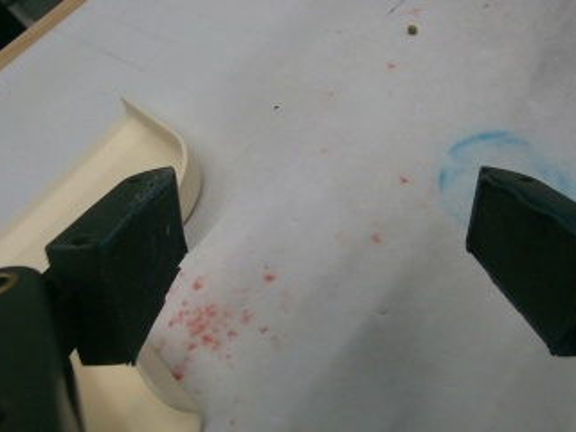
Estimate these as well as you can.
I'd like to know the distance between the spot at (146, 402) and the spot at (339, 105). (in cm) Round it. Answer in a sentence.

In the real scene, the spot at (146, 402) and the spot at (339, 105) are separated by 16 cm, point to point.

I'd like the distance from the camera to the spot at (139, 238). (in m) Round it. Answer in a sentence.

Looking through the camera, the spot at (139, 238) is about 0.09 m away.

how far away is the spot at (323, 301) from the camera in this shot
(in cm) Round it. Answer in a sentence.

From the lens, the spot at (323, 301) is about 15 cm away.

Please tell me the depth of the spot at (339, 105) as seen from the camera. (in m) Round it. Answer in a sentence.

Seen from the camera, the spot at (339, 105) lies at a depth of 0.20 m.

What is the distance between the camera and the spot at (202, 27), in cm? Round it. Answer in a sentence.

The depth of the spot at (202, 27) is 28 cm.

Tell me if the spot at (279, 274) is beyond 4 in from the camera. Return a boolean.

true

